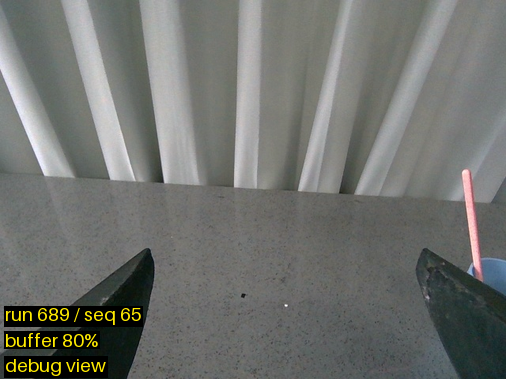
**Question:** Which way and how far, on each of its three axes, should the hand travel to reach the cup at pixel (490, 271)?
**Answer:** 265mm to the right; 187mm down; 188mm forward.

